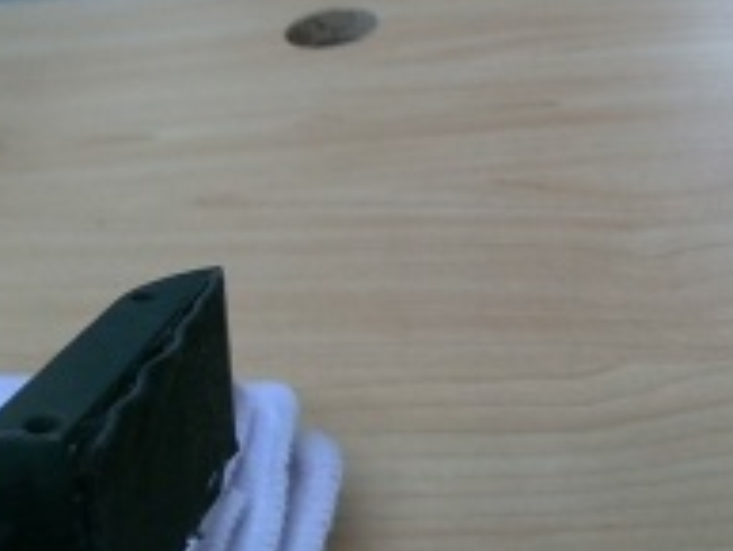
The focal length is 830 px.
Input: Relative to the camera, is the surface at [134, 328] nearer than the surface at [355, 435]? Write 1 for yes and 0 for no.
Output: 1
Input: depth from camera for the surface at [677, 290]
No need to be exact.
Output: ~24 cm.
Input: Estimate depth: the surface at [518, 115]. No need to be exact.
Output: ~34 cm.
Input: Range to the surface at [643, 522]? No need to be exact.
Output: ~19 cm.
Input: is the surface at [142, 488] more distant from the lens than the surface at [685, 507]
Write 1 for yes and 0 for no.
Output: 0
